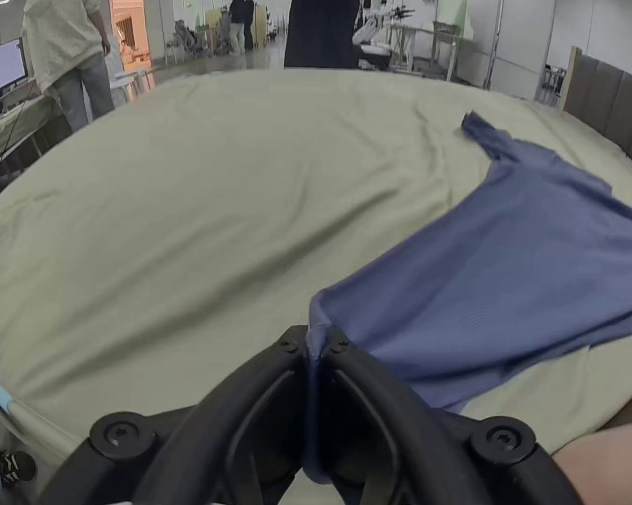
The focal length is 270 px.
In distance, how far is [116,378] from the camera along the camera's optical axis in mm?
135

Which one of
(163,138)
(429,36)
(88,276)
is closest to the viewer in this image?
(88,276)

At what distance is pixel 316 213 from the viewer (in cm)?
25.0

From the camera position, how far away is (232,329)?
17.0cm

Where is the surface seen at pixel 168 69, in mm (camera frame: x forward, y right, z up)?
(4154, -3162, 3738)

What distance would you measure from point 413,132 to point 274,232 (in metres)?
0.328

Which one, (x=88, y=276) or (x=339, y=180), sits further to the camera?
(x=339, y=180)

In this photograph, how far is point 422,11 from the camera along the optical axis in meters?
3.720

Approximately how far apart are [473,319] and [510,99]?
115.9 centimetres

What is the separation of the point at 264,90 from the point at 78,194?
0.526 meters

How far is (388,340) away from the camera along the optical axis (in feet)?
0.514

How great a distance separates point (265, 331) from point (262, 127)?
35.6 centimetres

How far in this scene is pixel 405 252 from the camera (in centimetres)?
20.7

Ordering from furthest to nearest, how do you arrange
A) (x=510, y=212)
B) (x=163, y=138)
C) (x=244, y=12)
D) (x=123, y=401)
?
(x=244, y=12), (x=163, y=138), (x=510, y=212), (x=123, y=401)

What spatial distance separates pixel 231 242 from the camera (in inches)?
8.81

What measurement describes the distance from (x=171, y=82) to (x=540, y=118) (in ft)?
4.635

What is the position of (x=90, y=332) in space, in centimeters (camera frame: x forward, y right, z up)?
(15.2, -17.0, -6.8)

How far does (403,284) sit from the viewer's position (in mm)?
183

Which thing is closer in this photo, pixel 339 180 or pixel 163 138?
pixel 339 180

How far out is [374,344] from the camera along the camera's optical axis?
0.155 m

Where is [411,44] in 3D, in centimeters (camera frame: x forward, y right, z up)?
(299.6, 145.8, 304.8)

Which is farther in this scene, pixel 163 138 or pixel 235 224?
pixel 163 138

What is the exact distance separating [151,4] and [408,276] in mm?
7854
